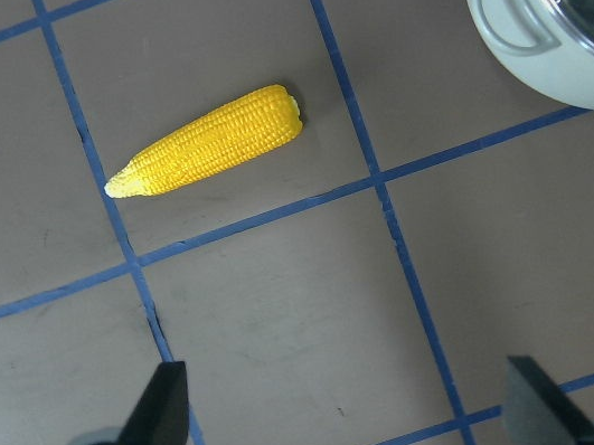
left or right to line up w/ the corn @ (254, 124)? -> Left
Which vertical adjustment, up or down in the camera picture, aims the jaws straight at the corn @ (254, 124)? -> Up
Robot, how far forward along the tool axis is the corn @ (254, 124) from your fingertips? -> 275 mm
